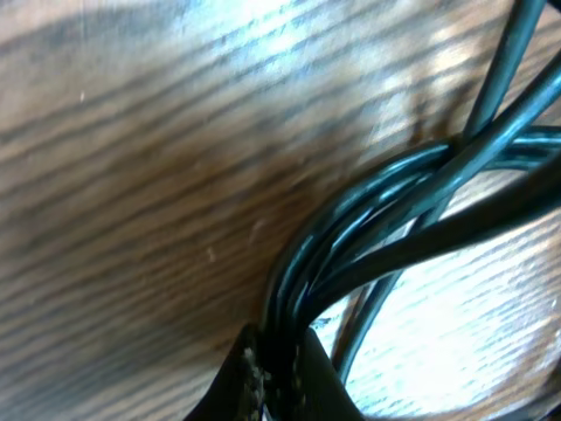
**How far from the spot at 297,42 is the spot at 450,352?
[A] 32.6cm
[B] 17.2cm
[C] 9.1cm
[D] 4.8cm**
C

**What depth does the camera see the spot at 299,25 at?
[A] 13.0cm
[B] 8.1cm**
B

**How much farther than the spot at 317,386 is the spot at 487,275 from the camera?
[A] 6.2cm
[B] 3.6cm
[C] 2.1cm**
B

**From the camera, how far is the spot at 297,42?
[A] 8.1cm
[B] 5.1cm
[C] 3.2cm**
A

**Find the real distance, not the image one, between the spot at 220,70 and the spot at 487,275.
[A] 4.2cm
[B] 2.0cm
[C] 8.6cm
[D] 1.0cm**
C

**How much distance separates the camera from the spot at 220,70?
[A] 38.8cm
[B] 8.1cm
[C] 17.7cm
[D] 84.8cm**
B

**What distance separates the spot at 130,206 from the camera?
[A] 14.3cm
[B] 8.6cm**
B

